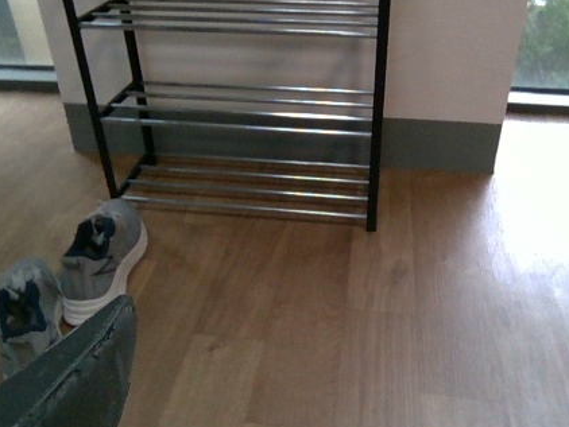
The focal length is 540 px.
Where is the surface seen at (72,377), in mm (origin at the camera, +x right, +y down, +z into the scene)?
(-30, 24, 79)

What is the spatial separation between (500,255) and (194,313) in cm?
50.8

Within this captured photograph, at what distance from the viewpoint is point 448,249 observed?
35.43 inches

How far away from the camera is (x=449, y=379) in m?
0.691

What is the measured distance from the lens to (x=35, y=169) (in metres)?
1.127

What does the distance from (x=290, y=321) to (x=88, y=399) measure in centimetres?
70.7

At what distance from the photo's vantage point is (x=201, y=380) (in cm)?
70.4

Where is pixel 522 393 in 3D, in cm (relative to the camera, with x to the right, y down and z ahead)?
(30.3, 23.0, 67.0)

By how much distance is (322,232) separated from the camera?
0.946 metres

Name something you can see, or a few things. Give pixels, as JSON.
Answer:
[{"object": "rack", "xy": [242, 15]}]

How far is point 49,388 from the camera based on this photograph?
0.249ft

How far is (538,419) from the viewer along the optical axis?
0.643 m

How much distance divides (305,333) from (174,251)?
279mm

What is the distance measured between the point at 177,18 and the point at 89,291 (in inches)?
20.37

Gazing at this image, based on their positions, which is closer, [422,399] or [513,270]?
[422,399]

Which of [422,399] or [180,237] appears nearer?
[422,399]

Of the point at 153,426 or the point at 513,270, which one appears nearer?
the point at 153,426

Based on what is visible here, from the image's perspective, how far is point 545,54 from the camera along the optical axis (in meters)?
1.303
